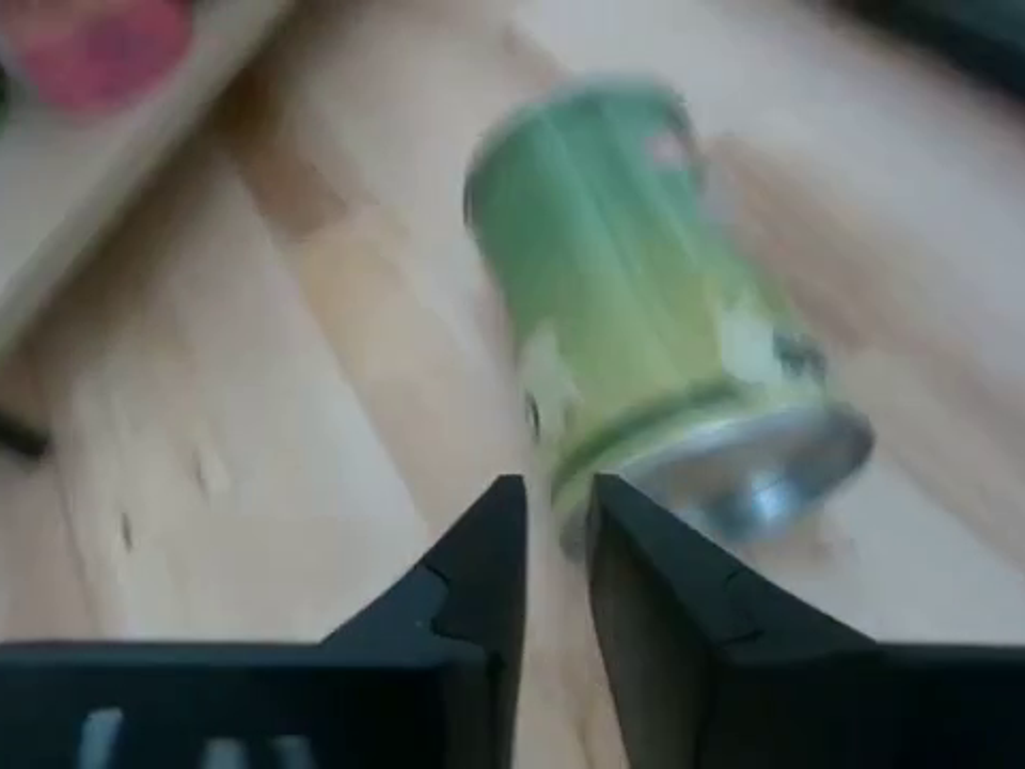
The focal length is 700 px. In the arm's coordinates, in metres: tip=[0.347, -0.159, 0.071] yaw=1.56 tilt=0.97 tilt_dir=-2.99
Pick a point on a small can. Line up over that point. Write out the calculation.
Small can: pixel (684, 402)
Where the gripper would land: (600, 627)
Error right in the image: about 0.023 m
Error up in the image: about 0.022 m
Image right, in the arm's axes = (cos(yaw), sin(yaw)) = (cos(1.56), sin(1.56)) = (0.011, 1.000)
Image up, in the arm's axes = (-sin(yaw), cos(yaw)) = (-1.000, 0.011)
Move = error right * image right + error up * image up = 0.023 * (0.011, 1.000) + 0.022 * (-1.000, 0.011) = (-0.022, 0.023) m
Goal = tip + move = (0.347, -0.159) + (-0.022, 0.023) = (0.325, -0.136) m
Distance to move = sqrt((-0.022)^2 + 0.023^2) = 0.032 m
Lined up before moving (within 0.02 m)? 0.032 >= 0.02, so no
